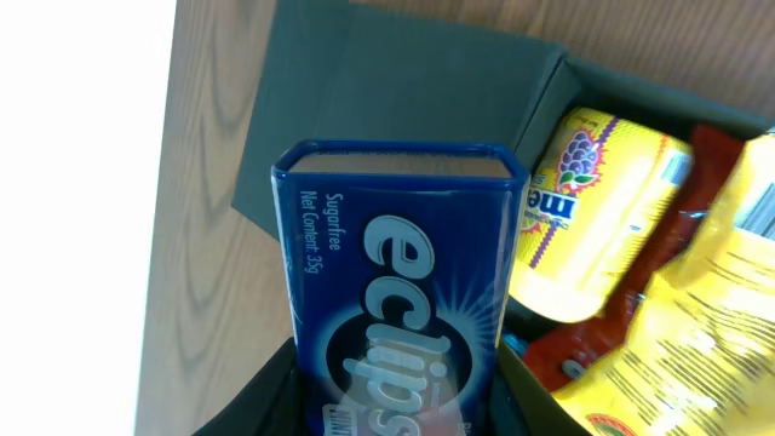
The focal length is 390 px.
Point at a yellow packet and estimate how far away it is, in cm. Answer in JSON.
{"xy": [614, 167], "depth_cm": 15.8}
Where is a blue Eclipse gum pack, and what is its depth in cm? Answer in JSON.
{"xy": [400, 211], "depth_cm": 5.8}
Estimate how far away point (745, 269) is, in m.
0.130
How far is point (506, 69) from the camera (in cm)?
15.7
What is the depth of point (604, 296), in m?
0.179
